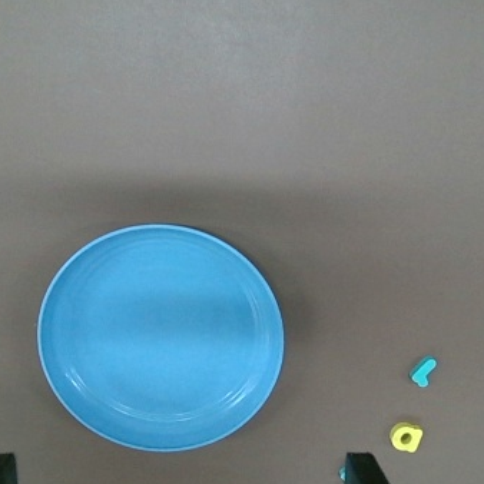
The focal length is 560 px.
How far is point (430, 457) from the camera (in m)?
0.51
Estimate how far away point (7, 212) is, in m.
0.44
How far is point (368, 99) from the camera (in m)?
0.42
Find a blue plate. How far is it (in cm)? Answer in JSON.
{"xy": [161, 327], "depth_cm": 46.7}
